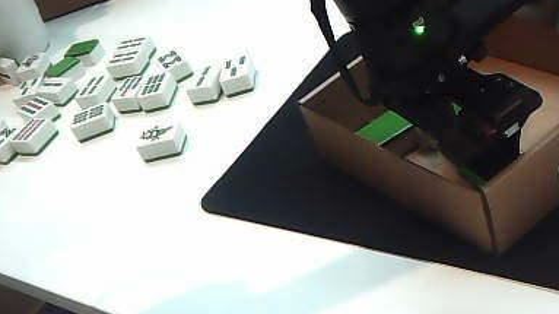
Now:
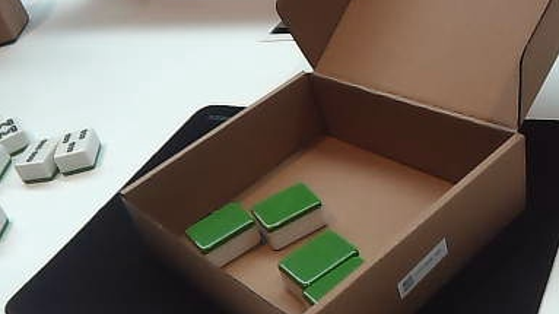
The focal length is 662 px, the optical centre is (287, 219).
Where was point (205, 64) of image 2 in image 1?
out of view
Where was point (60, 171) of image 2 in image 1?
[224, 93]
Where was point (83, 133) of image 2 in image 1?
[242, 59]
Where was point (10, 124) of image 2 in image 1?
[174, 55]
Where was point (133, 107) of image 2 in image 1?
[280, 36]
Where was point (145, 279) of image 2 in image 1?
[317, 177]
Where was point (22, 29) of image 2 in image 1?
out of view
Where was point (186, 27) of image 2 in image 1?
out of view
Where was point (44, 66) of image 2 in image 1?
[189, 4]
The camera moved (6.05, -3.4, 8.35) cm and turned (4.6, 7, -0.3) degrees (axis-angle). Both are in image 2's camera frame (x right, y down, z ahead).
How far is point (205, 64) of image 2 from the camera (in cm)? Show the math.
Same point in image 1: out of view, so can't triangulate
Depth: about 74.9 cm
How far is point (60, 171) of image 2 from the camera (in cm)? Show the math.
Same point in image 1: (224, 93)
Lens distortion: small
Without the rotation = (224, 93) rotated by (-4.6, -7, 0.3) degrees = (143, 145)
Parallax in x = 143 - 60 = 83 px
Pixels from centre = 143 - 287 = -144 px
Depth = (focal length * move right - pixels from centre * move ahead) / parallax = (662 * 6.05 - (-144) * 8.35) / 83 = (4005.1 - (-1202.4)) / 83 = 5207.5 / 83 = 62.7 cm
